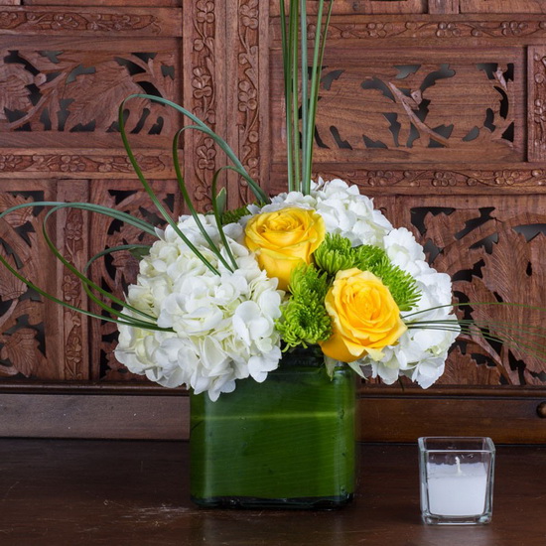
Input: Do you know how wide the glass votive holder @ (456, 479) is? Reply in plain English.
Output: Measured across, the glass votive holder @ (456, 479) comes to 5.4 centimetres.
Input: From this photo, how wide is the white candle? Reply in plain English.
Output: Measured across, the white candle comes to 4.4 centimetres.
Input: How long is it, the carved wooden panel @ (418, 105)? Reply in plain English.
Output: A ruler laid along the carved wooden panel @ (418, 105) would read about 25.6 centimetres.
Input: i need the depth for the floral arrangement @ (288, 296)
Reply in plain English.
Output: Along the camera's viewing axis, the floral arrangement @ (288, 296) is 92.4 centimetres out.
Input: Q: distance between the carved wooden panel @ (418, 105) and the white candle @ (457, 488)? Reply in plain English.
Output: A string stretched from the carved wooden panel @ (418, 105) to the white candle @ (457, 488) would measure 48.7 centimetres.
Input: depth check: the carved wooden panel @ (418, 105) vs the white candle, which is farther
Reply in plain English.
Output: Of the carved wooden panel @ (418, 105) and the white candle, the one farther from the camera is the carved wooden panel.
